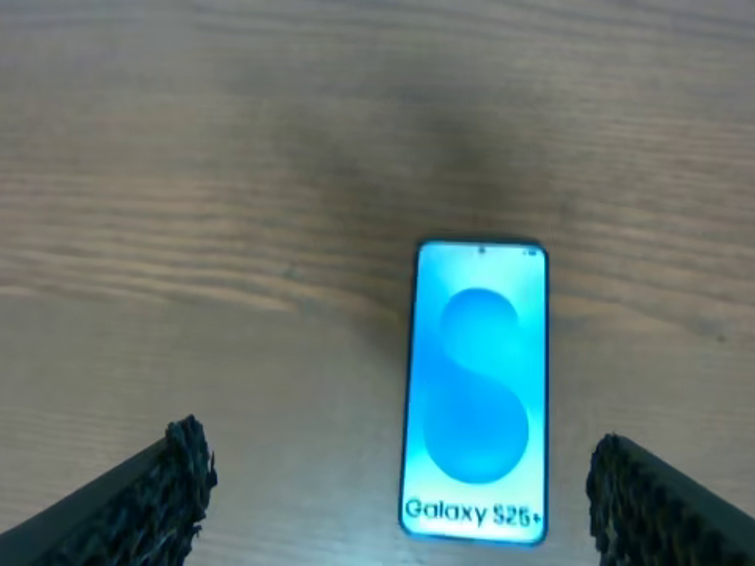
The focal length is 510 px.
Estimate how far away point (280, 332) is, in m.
0.298
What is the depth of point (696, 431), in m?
0.272
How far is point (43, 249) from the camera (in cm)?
32.0
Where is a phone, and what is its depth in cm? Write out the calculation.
Location: (474, 497)
Opposite edges: (407, 391), (546, 392)
Size in pixels = √((546 - 407)² + (392 - 391)²) = 139 px
Real size ≈ 7.4 cm
Depth = focal length × real size / size in pixels = 510 × 7.4 / 139 = 27.2 cm
